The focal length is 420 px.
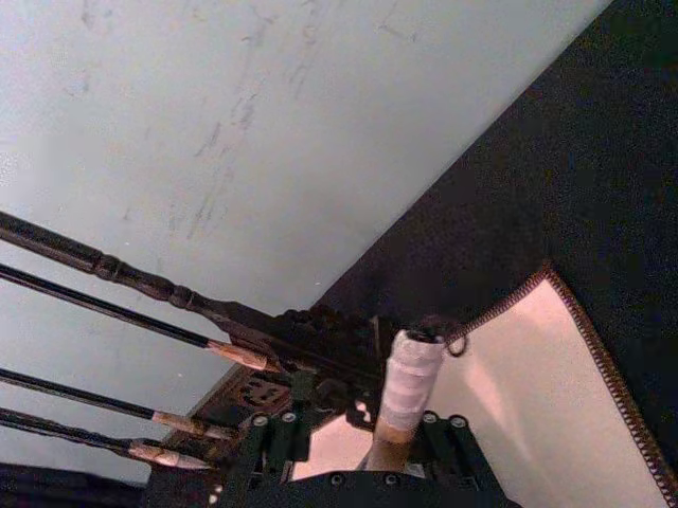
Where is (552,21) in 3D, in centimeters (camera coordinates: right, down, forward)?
(14.8, -16.0, 28.3)

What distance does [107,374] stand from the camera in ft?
2.028

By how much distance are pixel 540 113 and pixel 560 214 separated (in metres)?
0.088

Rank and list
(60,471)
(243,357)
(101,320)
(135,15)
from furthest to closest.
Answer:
(60,471) > (101,320) > (135,15) > (243,357)

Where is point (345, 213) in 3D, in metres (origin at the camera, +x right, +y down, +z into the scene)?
(0.009, -0.039, 0.400)

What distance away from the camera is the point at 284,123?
33.5cm

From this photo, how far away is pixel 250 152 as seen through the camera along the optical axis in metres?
0.355

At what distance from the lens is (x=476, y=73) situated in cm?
30.7

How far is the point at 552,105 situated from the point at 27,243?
320 millimetres

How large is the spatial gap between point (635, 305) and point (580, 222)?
0.187 feet

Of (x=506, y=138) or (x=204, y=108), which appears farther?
(x=204, y=108)

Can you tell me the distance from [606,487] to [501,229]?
155 mm

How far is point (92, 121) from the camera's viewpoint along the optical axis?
1.094ft

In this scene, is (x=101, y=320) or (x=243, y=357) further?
(x=101, y=320)

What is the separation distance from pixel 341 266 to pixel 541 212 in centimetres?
23.5

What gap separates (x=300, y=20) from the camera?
28.3 centimetres

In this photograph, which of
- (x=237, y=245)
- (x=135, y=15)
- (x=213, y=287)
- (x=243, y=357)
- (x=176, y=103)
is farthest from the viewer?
(x=213, y=287)

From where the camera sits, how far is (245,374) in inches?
11.27

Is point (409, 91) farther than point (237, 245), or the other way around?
point (237, 245)

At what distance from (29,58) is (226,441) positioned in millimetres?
339

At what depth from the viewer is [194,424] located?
1.077 ft

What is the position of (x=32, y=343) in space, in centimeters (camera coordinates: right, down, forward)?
(-41.3, 12.1, 56.0)

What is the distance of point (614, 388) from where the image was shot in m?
0.173
